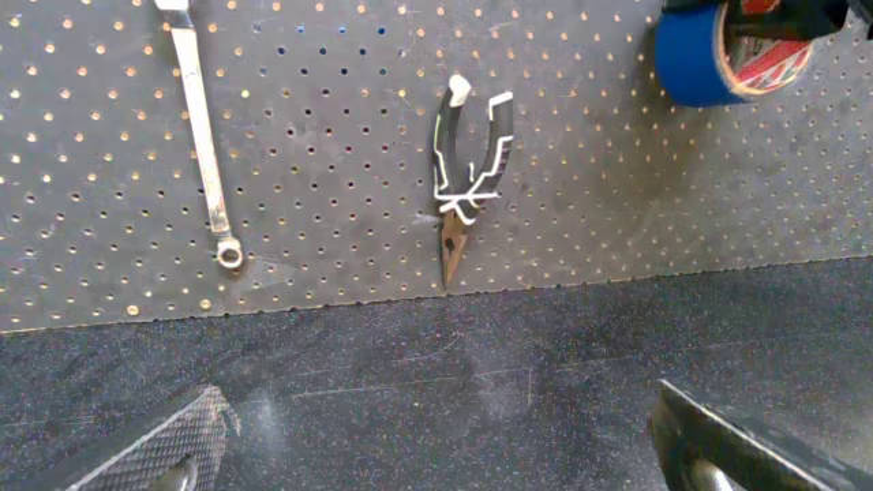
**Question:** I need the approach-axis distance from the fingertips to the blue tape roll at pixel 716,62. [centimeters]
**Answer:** 25.5 cm forward.

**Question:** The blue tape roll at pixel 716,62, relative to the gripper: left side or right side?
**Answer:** Confirmed: right.

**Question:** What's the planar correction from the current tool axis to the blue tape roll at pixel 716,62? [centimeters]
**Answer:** You'd move 17.5 cm to the right and 5.4 cm up.

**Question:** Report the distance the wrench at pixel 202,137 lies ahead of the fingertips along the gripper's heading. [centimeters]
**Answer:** Something like 20.6 cm.

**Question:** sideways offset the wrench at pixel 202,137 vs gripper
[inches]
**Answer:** Looks like 6.3 in to the left.

